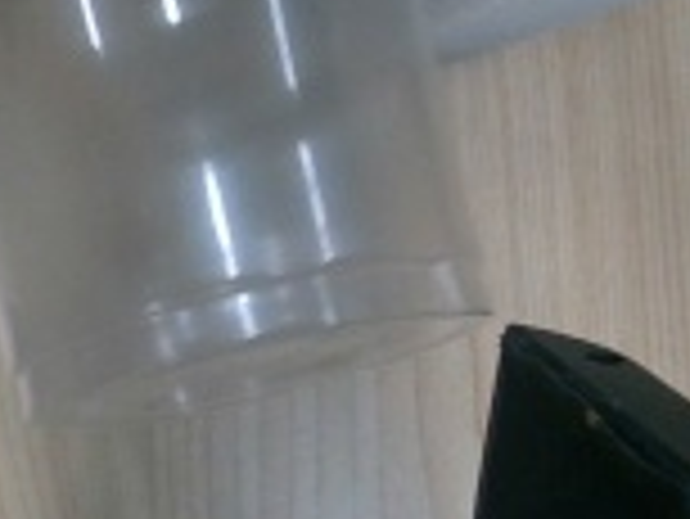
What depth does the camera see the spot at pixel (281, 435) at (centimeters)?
22.3

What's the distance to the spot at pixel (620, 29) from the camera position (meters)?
0.258

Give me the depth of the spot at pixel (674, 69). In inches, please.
10.4

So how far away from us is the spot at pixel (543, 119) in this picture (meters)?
0.250

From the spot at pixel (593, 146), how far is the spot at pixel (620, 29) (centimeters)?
2.8

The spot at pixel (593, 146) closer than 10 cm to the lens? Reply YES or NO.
NO

